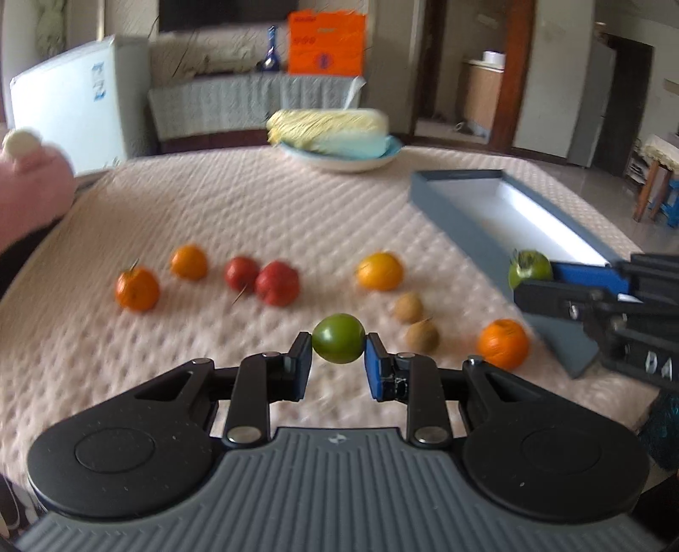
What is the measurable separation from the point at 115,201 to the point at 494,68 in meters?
3.274

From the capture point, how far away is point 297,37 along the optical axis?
1.335m

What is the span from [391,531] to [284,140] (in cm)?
51.3

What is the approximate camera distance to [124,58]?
3.632ft

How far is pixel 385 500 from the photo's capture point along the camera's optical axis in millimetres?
41

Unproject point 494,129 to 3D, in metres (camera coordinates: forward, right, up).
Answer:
(2.432, 1.406, 1.236)

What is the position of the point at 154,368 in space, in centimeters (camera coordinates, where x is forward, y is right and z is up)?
(18.3, -12.6, -7.0)

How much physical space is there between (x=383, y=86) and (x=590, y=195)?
6.261 feet

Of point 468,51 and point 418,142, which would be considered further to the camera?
point 468,51

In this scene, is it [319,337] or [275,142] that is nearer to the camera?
[319,337]

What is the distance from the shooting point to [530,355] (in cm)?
20.9

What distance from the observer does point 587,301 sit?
0.106m

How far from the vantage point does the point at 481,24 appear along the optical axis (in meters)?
2.514

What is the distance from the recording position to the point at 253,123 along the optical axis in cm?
159.3

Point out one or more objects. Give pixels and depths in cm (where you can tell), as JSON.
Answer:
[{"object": "smooth green fruit", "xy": [338, 338], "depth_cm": 14.7}, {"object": "blue plate", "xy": [352, 161], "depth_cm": 43.4}, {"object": "grey box", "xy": [462, 212]}]

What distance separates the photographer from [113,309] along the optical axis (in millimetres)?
217

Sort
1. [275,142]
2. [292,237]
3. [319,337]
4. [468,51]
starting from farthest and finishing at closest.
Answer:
[468,51] → [275,142] → [292,237] → [319,337]

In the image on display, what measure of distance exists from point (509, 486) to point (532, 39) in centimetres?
294.3
